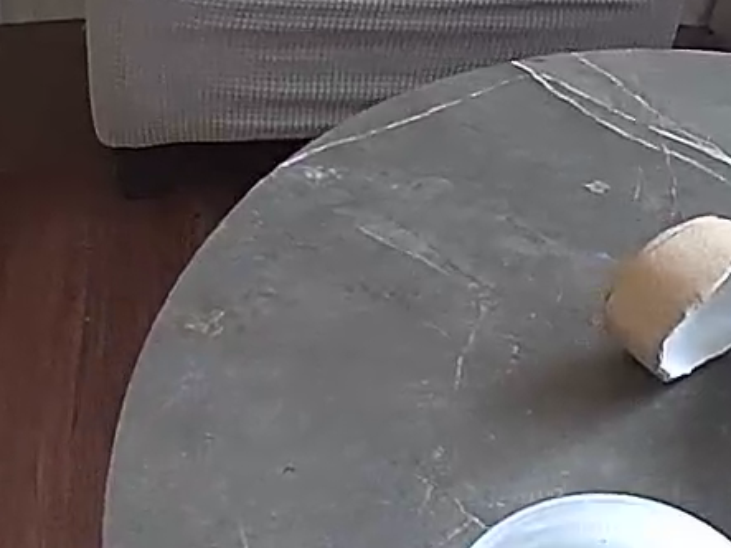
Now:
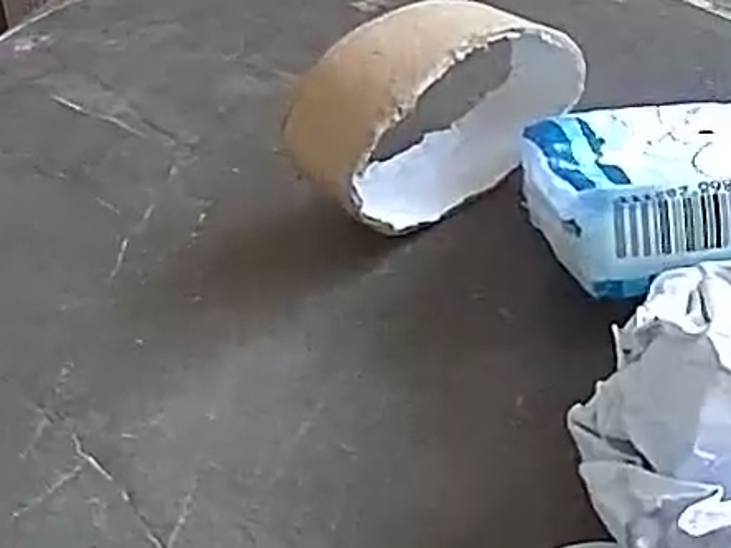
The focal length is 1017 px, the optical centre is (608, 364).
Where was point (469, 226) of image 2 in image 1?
[711, 379]
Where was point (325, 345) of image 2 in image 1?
[630, 457]
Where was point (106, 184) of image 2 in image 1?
[429, 311]
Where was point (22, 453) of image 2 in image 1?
[418, 511]
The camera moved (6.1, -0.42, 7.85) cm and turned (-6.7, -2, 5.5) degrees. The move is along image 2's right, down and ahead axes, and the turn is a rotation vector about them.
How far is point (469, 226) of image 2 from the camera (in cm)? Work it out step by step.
Same point in image 1: (711, 379)
Lens distortion: small
Corrected for the turn = (711, 379) rotated by (6.7, 2, -5.5) degrees = (743, 248)
Parallax in x = 743 - 469 = 274 px
Pixels from centre = 743 - 608 = 135 px
Depth = (focal length * move right - pixels from centre * move ahead) / parallax = (1017 * 6.1 - 135 * 7.85) / 274 = (6203.7 - 1059.75) / 274 = 5143.95 / 274 = 18.8 cm
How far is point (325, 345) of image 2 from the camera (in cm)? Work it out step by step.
Same point in image 1: (630, 457)
Lens distortion: small
Corrected for the turn = (630, 457) rotated by (6.7, 2, -5.5) degrees = (668, 334)
Parallax in x = 668 - 325 = 343 px
Pixels from centre = 668 - 608 = 60 px
Depth = (focal length * move right - pixels from centre * move ahead) / parallax = (1017 * 6.1 - 60 * 7.85) / 343 = (6203.7 - 471) / 343 = 5732.7 / 343 = 16.7 cm
